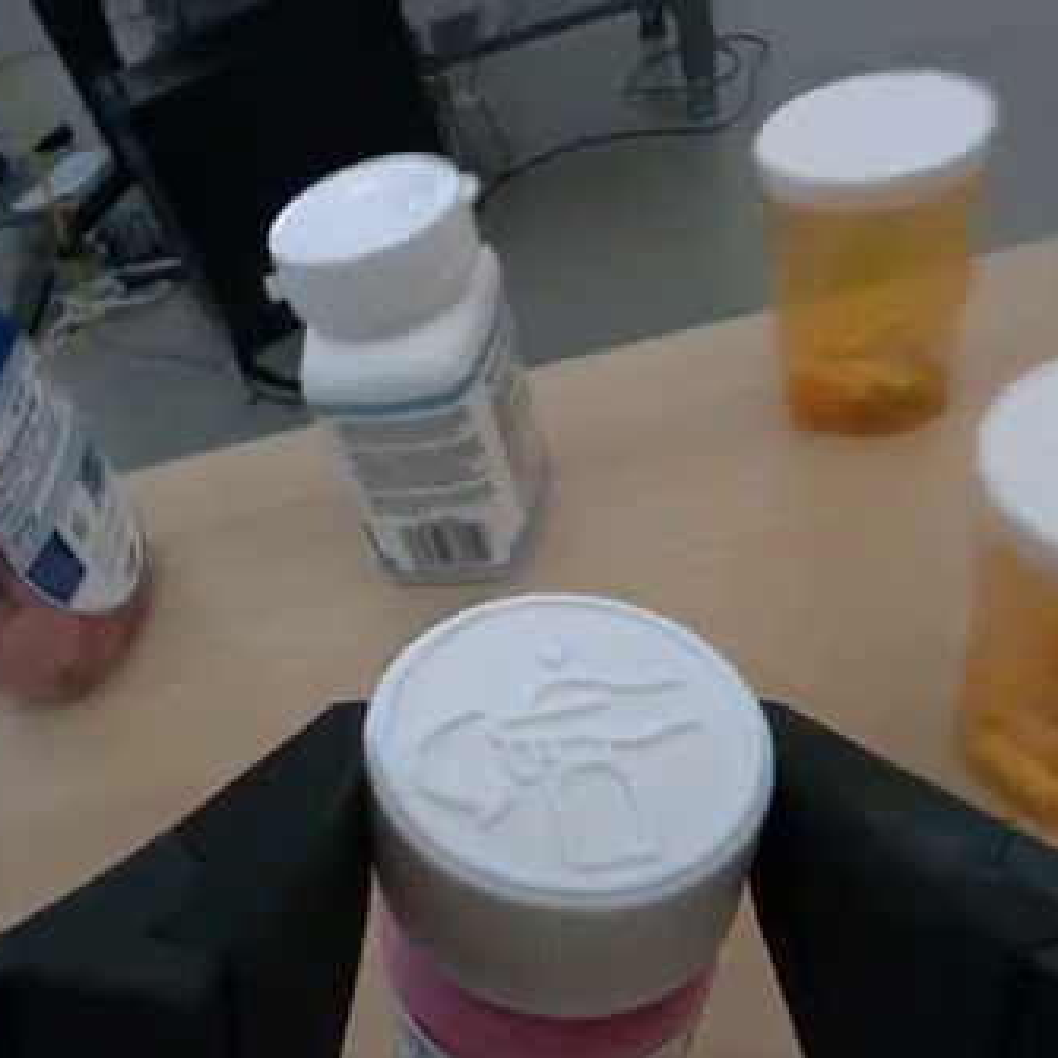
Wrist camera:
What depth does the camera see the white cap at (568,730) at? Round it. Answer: 9 centimeters
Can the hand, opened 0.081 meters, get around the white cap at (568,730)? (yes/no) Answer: yes
